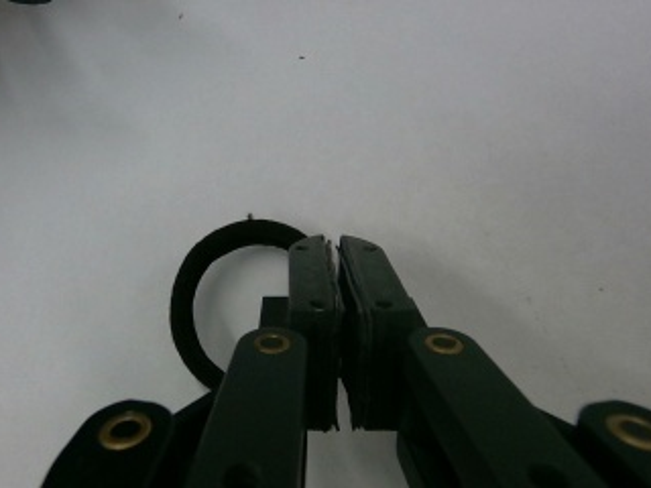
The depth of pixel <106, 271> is 5.2 inches.
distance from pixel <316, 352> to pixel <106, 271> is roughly 3.4 inches
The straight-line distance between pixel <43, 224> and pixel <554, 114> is 6.5 inches.
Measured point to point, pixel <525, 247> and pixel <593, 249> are 0.6 inches apart.
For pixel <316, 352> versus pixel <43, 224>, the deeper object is pixel <43, 224>.
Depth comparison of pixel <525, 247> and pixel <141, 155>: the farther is pixel <141, 155>.
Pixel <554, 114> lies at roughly 5.0 inches from the camera.
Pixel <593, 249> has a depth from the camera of 4.3 inches.
